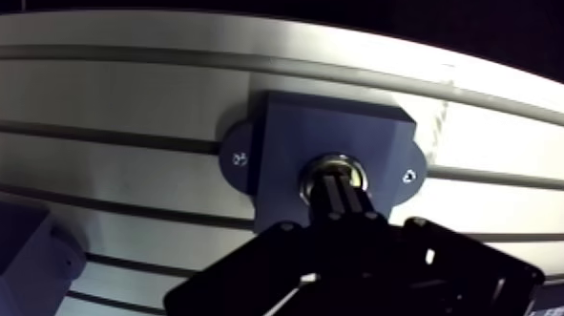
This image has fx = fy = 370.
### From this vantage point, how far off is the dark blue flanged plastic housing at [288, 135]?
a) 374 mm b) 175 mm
b) 175 mm

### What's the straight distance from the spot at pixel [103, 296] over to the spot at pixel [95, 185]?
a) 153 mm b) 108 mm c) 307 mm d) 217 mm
b) 108 mm

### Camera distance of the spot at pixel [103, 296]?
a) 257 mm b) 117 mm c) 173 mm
a) 257 mm

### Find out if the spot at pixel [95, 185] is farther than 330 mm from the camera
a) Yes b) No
b) No

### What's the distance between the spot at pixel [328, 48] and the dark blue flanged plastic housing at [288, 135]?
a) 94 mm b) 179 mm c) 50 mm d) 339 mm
c) 50 mm

